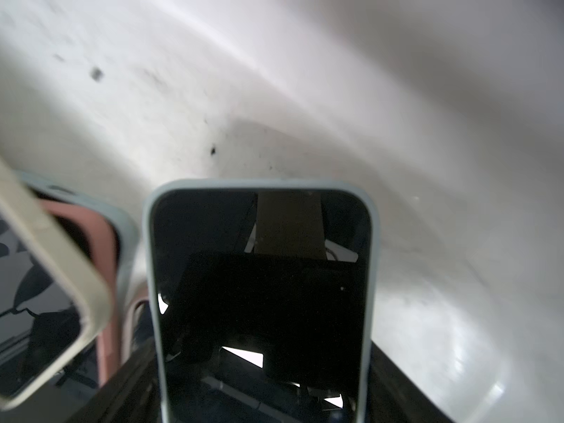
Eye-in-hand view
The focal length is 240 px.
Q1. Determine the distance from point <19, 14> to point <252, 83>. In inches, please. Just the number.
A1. 4.0

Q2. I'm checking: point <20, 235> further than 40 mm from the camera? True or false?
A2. true

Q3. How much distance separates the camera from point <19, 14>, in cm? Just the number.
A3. 9.1

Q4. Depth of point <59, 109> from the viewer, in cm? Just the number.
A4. 10.0

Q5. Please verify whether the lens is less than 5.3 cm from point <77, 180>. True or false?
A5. false

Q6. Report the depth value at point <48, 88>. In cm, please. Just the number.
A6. 9.7

